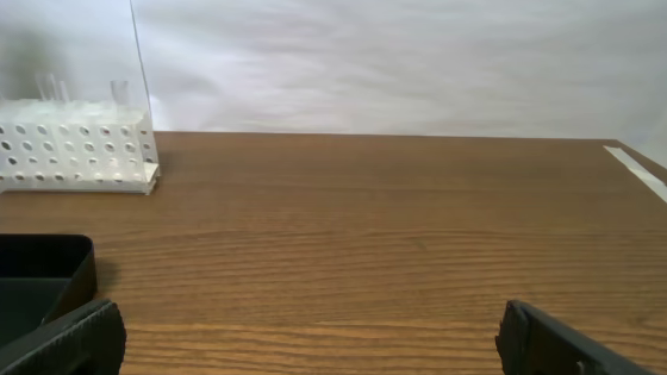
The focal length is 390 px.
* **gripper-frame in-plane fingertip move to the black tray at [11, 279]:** left 262 mm, down 142 mm
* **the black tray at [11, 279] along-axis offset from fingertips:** 186 mm
